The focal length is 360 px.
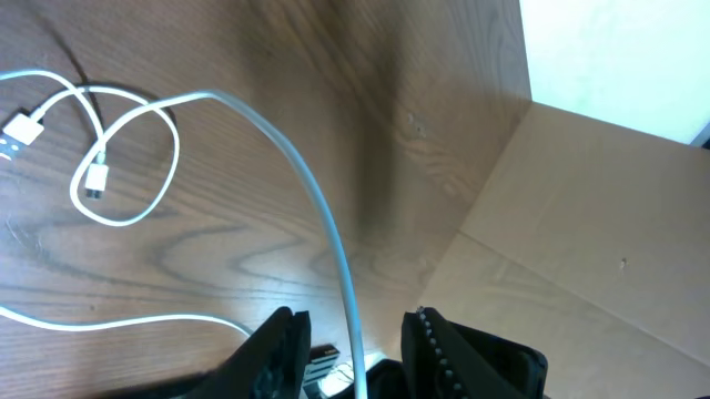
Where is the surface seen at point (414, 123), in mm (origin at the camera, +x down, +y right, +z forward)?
(-118, 87, 555)

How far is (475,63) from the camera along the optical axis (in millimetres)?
618

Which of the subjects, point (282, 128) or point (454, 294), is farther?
point (454, 294)

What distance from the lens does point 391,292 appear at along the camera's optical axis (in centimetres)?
81.7

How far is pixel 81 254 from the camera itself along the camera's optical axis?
272 millimetres

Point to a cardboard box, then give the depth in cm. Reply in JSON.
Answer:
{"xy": [577, 222], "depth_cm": 85.5}

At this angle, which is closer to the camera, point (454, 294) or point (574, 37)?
point (574, 37)

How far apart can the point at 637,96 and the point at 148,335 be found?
36.65 inches

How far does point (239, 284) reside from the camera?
0.422 metres

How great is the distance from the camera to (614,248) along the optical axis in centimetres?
80.5

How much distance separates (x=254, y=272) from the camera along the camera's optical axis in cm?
43.3

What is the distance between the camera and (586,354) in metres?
0.785

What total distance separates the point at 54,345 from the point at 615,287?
0.957 meters

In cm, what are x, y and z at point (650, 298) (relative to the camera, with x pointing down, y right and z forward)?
(20.9, 61.9, 75.3)

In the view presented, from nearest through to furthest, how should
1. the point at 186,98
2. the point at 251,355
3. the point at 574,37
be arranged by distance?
the point at 251,355 < the point at 186,98 < the point at 574,37

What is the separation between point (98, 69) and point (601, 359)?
979 mm

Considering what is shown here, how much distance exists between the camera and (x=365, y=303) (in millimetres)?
740

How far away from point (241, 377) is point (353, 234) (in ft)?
1.673
